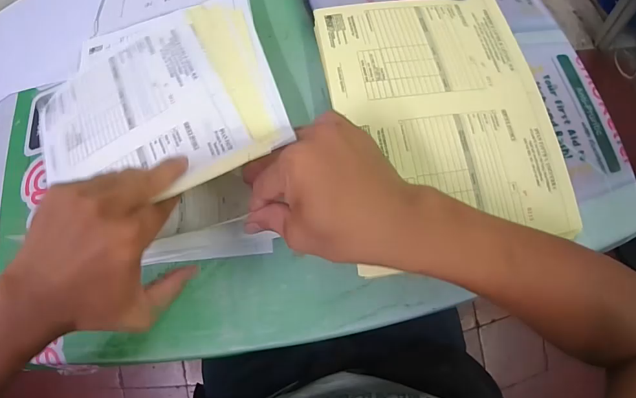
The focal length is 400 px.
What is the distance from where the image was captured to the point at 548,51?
394 mm

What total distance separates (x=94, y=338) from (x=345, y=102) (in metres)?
0.327

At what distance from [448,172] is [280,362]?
301 mm

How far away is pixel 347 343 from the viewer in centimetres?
45.6

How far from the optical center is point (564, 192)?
0.316 meters

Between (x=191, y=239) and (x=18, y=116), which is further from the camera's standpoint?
(x=18, y=116)

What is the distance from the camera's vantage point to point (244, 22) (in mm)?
385

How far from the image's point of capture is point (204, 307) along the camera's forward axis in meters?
0.325

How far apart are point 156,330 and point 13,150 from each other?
1.000ft

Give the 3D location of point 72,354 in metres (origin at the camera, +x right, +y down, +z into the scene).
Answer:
(-0.231, 0.156, 0.309)

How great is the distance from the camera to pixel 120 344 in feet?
1.034

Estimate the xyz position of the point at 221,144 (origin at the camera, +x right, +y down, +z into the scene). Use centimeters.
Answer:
(-8.5, -4.8, 34.1)

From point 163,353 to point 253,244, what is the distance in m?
0.128

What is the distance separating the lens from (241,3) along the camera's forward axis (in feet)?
1.303

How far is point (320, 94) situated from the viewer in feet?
1.282

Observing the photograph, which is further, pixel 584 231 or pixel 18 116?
pixel 18 116

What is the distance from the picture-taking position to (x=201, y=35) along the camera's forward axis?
383mm

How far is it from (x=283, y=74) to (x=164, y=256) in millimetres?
217

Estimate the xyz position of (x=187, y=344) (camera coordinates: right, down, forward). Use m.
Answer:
(-0.110, 0.128, 0.316)

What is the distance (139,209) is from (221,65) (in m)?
0.195
